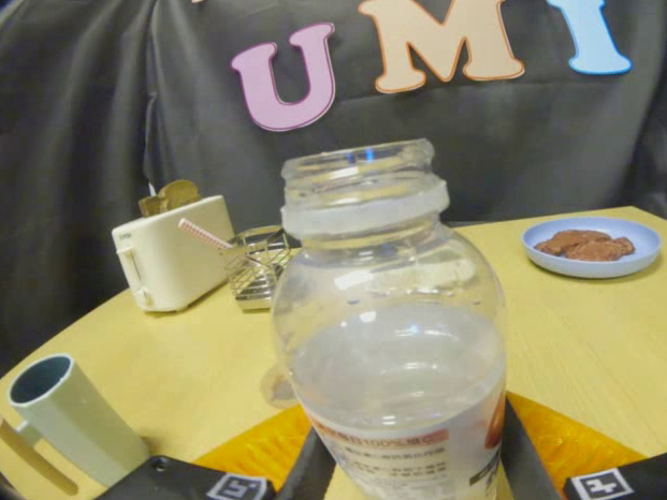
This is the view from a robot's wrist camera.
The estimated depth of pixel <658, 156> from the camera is 489 millimeters.
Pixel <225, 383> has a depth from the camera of 291 millimeters.
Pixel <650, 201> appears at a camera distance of 534 millimeters.
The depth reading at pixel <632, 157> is 518 millimeters.
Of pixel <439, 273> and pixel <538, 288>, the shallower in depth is pixel <439, 273>.
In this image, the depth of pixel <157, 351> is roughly 391 millimeters.
